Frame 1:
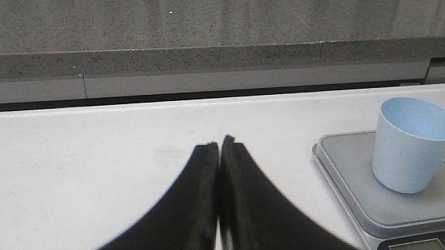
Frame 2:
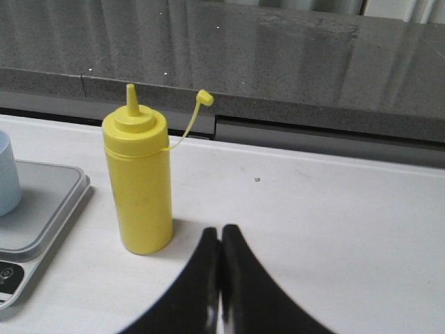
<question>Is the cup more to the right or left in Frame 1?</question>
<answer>right</answer>
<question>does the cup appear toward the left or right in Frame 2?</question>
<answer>left</answer>
